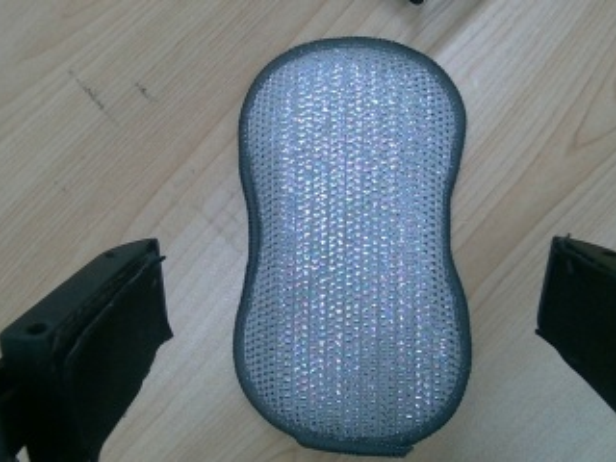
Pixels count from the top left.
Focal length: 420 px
Estimate how far from the lens the spot at pixel (239,376) is. Round it.
=> 7 inches.
Which is nearer in depth, the spot at pixel (436,122) or the spot at pixel (20,156)?
=> The spot at pixel (436,122).
How far back from the lens is the sponge at pixel (351,239)? Round it.
=> 7 inches.
I'd like the distance from the camera to the spot at pixel (487,74). Round it.
=> 8 inches.
What's the distance from my viewpoint to the spot at pixel (359,45)? Round it.
=> 7 inches.
Distance between the sponge at pixel (351,239) and the spot at pixel (487,74) please
Round it.
=> 4 inches.
Is distance camera to the spot at pixel (243,187) smaller than 6 inches? Answer yes or no.
=> No.
Does the gap between the lens and the spot at pixel (52,245) exceed 20 inches? Answer yes or no.
=> No.
